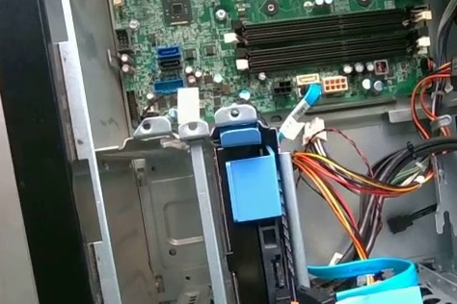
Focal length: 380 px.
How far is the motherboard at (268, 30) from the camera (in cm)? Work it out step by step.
True size: about 22.8 cm
Edge pixels: (116, 30), (419, 30)
Size in the image = 419 - 116 = 303 px
Depth = focal length * true size / size in the image = 380 * 22.8 / 303 = 28.6 cm
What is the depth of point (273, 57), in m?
0.29
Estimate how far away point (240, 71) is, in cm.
29.3
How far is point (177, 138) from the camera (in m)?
0.16
